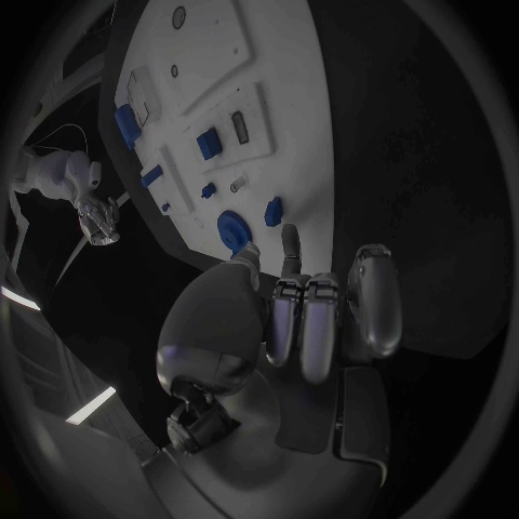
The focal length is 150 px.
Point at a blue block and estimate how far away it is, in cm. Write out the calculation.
Location: (210, 145)
Edges: (205, 133), (214, 154)
Apparent size = sqrt((214 - 205)^2 + (154 - 133)^2) = 23 px
Real size: about 2.0 cm
Depth = focal length * real size / apparent size = 150 * 2.0 / 23 = 13.0 cm
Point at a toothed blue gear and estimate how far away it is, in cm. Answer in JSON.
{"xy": [235, 233], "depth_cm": 20.2}
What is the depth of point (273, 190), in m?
0.15
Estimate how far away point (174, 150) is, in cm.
17.5
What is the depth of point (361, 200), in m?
0.11
